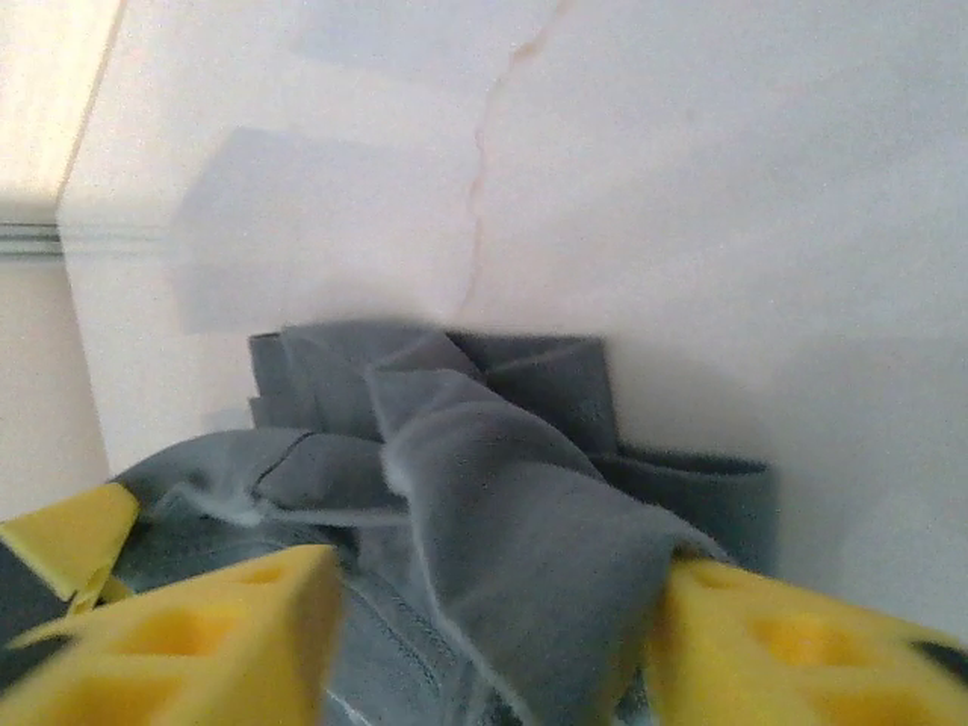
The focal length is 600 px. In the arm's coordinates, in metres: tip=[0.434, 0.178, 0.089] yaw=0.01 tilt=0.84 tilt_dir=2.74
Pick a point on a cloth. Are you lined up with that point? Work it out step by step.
Cloth: pixel (502, 536)
Where the gripper would land if it went straight down: (489, 575)
Gap right in the picture ≈ -0.004 m
Gap up in the picture ≈ 0.003 m
Picture right, in the arm's axes = (cos(yaw), sin(yaw)) = (cos(0.01), sin(0.01)) = (1.000, 0.010)
Picture up, in the arm's axes = (-sin(yaw), cos(yaw)) = (-0.010, 1.000)
Move = gap right * picture right + gap up * picture up = -0.004 * (1.000, 0.010) + 0.003 * (-0.010, 1.000) = (-0.004, 0.003) m
Target = tip + move = (0.434, 0.178) + (-0.004, 0.003) = (0.430, 0.181) m
Distance to move = sqrt((-0.004)^2 + 0.003^2) = 0.005 m
Lined up (within 0.02 m)? 0.005 < 0.02, so yes
